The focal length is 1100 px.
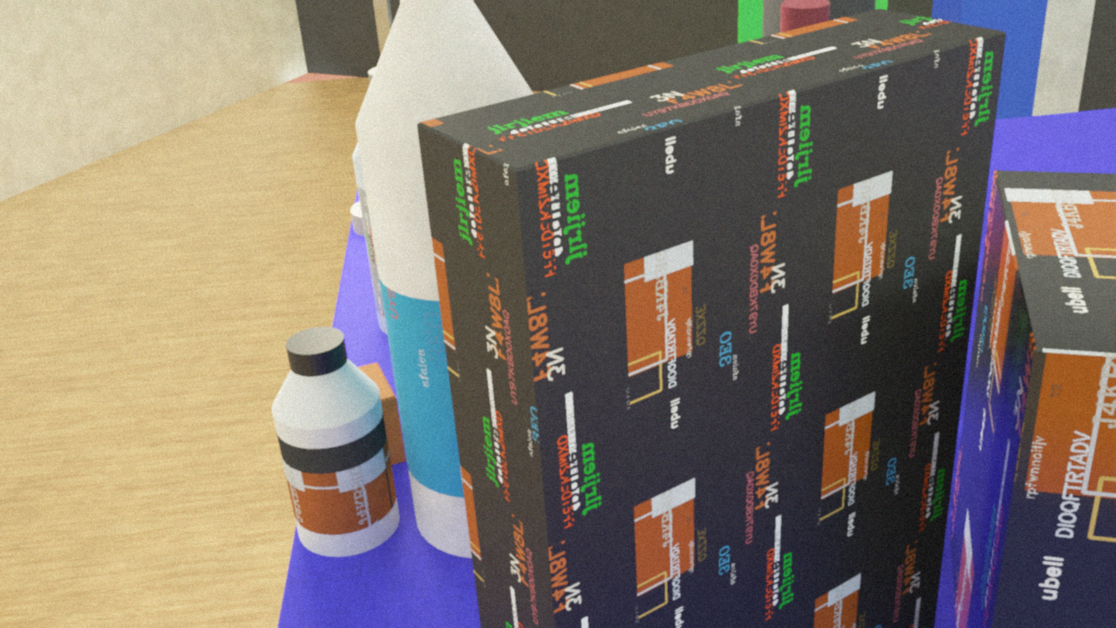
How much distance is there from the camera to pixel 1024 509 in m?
0.38

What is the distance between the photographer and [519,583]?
1.211 feet

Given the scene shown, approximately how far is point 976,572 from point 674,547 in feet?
0.54

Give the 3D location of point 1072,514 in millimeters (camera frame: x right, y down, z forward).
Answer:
(176, 68, 376)

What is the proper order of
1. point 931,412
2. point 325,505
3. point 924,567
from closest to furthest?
point 931,412, point 924,567, point 325,505

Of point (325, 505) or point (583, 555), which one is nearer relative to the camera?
point (583, 555)

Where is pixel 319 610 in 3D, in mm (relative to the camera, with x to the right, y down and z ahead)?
(-122, 152, 564)

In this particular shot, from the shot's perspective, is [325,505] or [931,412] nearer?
[931,412]

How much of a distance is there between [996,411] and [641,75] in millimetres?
200

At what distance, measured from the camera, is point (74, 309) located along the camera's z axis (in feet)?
10.13

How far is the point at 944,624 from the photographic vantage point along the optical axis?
0.53 metres

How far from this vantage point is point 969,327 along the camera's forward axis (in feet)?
1.40

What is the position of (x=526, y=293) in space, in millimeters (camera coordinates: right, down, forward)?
(-9, -6, 300)

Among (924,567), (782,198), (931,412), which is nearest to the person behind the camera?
(782,198)

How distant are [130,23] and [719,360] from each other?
175.90 inches

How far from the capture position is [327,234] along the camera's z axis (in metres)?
3.46

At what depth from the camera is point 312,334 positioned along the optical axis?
1.895ft

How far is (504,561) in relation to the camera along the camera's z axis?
14.75 inches

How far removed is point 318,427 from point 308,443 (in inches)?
0.45

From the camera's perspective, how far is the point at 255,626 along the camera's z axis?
6.234ft

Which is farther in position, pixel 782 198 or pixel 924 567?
pixel 924 567

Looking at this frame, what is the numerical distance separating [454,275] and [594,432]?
64 mm

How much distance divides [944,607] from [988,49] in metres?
0.29
